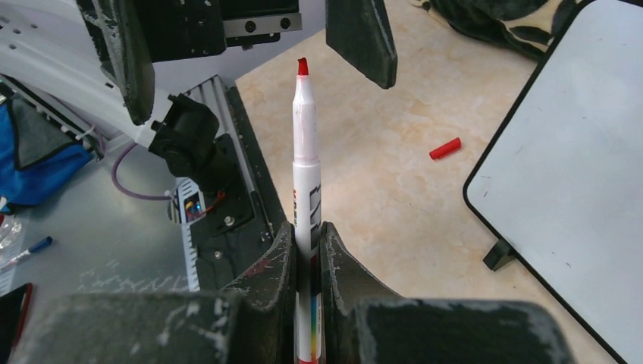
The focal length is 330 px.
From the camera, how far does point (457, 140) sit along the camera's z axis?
1.364 ft

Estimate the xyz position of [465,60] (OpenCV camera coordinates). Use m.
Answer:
(0.220, -0.190, 0.500)

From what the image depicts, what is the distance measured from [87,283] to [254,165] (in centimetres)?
31.8

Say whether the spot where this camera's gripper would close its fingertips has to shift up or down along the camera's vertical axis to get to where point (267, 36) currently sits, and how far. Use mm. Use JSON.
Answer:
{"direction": "up", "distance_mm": 105}

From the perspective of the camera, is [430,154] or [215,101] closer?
[430,154]

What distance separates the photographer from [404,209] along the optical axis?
401 mm

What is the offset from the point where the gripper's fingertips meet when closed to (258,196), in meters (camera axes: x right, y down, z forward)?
(-0.090, -0.003, 0.344)

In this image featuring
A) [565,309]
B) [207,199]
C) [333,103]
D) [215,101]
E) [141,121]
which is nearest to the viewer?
[141,121]

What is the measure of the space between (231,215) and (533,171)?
0.373 meters

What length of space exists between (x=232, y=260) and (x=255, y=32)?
32.7cm

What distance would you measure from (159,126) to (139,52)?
0.310 meters

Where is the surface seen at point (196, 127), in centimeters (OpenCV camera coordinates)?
(-16.2, -7.3, 42.3)

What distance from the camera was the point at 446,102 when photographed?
1.537 ft

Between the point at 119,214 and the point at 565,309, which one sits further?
the point at 119,214

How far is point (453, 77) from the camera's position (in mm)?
489

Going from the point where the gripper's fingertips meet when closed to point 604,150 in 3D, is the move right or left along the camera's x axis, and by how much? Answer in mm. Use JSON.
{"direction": "right", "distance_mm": 210}

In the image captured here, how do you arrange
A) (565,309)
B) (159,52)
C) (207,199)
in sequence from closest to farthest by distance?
(159,52)
(565,309)
(207,199)

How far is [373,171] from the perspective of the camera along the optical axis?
17.62 inches

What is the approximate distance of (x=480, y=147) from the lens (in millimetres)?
411

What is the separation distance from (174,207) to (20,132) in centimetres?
46.6

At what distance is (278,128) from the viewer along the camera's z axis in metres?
0.561

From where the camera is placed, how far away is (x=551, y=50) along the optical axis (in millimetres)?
259

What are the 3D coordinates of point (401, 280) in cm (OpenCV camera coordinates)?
(8.7, 10.6, 35.7)

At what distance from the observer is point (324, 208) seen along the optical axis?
1.450 feet

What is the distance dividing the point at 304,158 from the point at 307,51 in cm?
60.7

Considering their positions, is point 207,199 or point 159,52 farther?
point 207,199

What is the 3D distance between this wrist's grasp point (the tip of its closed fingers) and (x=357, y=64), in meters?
0.077
